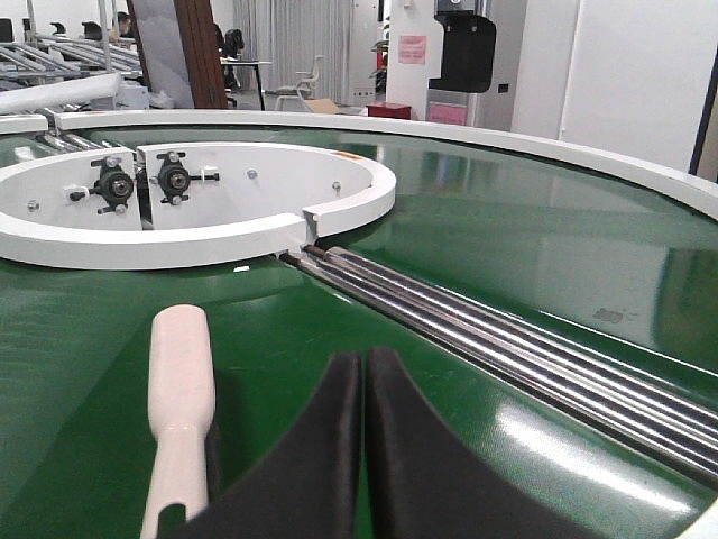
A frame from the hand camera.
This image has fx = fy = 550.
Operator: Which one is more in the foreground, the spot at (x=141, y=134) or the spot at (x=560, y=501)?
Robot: That would be the spot at (x=560, y=501).
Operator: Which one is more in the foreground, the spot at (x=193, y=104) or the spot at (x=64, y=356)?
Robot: That would be the spot at (x=64, y=356).
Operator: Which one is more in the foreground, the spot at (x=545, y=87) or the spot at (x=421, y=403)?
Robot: That would be the spot at (x=421, y=403).
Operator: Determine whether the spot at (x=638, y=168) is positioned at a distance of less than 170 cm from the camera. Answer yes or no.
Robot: yes
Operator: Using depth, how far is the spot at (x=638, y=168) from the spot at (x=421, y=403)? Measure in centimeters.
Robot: Straight line: 114.6 cm.
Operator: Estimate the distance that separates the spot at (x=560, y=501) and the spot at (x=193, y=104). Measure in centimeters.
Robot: Best guess: 202.7 cm.
